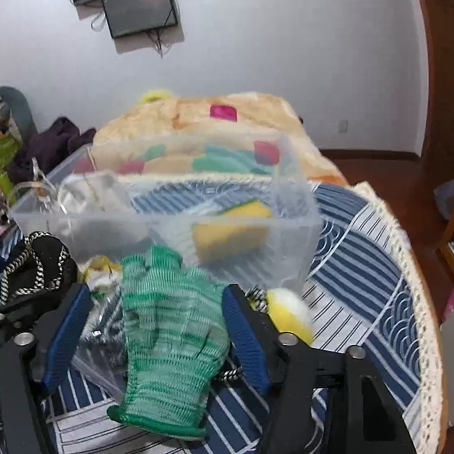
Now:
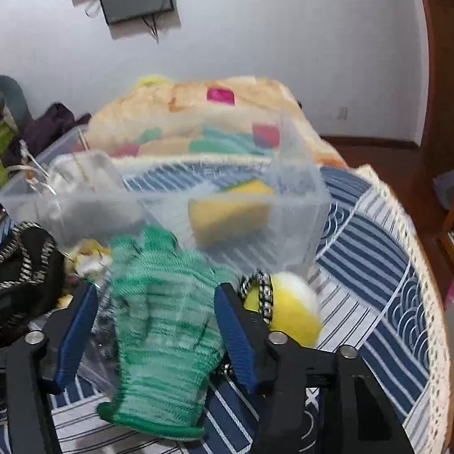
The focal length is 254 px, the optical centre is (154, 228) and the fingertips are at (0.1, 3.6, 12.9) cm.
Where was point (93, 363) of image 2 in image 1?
[103, 369]
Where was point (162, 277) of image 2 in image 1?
[169, 293]
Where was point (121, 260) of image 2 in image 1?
[131, 276]
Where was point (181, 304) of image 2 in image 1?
[186, 316]
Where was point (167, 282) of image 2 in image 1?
[173, 297]
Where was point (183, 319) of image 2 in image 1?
[187, 330]
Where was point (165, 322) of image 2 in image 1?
[170, 333]
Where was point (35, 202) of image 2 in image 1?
[47, 220]
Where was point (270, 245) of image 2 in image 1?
[268, 263]
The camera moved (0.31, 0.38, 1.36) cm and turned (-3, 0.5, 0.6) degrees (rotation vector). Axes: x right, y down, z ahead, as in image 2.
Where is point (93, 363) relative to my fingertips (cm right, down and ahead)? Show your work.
Match in image 1: (103, 369)
Lens distortion: too large to triangulate
Depth by eye ≈ 12.7 cm
Right of the camera ≈ -3.4 cm
Down from the camera ≈ 7.7 cm
Offset = (right, down, depth) − fingertips = (-3.4, 7.7, 12.7) − (0.1, 3.6, 12.9) = (-3.5, 4.1, -0.2) cm
Between the fingers? no
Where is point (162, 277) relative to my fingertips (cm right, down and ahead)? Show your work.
Match in image 1: (169, 293)
Lens distortion: small
Without the rotation = (169, 293) rotated by (3, -0.5, -0.6) degrees = (167, 279)
Shift in x = 167 − 162 = 5 px, too small to triangulate
Depth by eye ≈ 12.4 cm
Right of the camera = (x − centre x) × depth / focal length = (162 − 154) × 12.4 / 254 = 0.4 cm
Down from the camera = (y − centre y) × depth / focal length = (277 − 228) × 12.4 / 254 = 2.4 cm
Offset = (right, down, depth) − fingertips = (0.4, 2.4, 12.4) − (0.1, 3.6, 12.9) = (0.3, -1.2, -0.5) cm
Between the fingers? maybe
